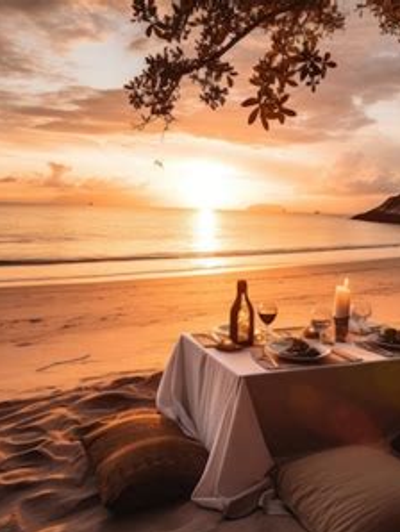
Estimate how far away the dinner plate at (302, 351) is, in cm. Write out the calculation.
Edges: (268, 344), (329, 355)
Physical size ≈ 35.8 cm
Size in pixels = √((329 − 268)² + (355 − 344)²) = 62 px
Focal length ≈ 460 px
Depth = focal length × physical size ÷ size in pixels = 460 × 35.8 ÷ 62 = 265.6 cm
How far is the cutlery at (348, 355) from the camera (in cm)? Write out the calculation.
Edges: (332, 349), (360, 362)
Physical size ≈ 18.4 cm
Size in pixels = √((360 − 332)² + (362 − 349)²) = 31 px
Depth = focal length × physical size ÷ size in pixels = 460 × 18.4 ÷ 31 = 273.0 cm
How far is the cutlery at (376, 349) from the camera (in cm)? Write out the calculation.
Edges: (355, 342), (393, 356)
Physical size ≈ 25.4 cm
Size in pixels = √((393 − 355)² + (356 − 342)²) = 40 px
Depth = focal length × physical size ÷ size in pixels = 460 × 25.4 ÷ 40 = 292.1 cm
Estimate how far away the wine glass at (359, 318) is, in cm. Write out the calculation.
Edges: (362, 299), (360, 334)
Physical size ≈ 24.8 cm
Size in pixels = √((362 − 360)² + (334 − 299)²) = 35 px
Depth = focal length × physical size ÷ size in pixels = 460 × 24.8 ÷ 35 = 325.9 cm
